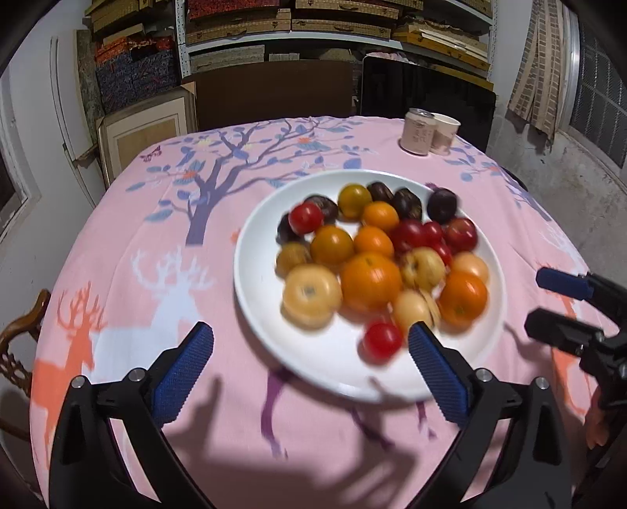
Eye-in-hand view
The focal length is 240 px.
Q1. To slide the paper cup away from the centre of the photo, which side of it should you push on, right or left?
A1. left

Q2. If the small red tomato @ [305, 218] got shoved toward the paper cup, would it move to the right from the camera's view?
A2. yes

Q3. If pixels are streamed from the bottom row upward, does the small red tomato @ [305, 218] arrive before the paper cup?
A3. yes

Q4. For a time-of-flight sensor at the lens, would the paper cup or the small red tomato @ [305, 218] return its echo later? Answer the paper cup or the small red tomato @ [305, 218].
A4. the paper cup

